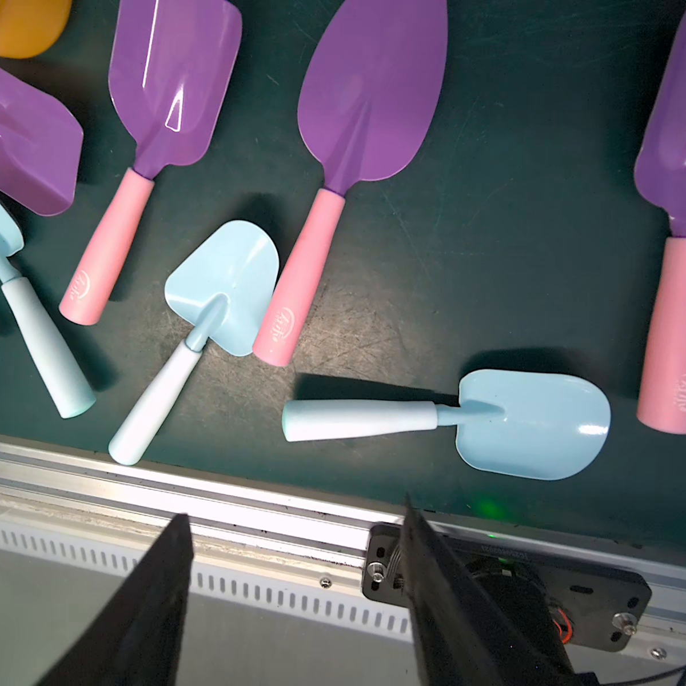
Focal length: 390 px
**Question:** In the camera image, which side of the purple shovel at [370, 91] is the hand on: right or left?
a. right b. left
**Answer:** b

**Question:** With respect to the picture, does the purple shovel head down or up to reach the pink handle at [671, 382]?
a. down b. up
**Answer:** a

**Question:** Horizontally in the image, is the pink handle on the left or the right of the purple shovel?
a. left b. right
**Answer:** b

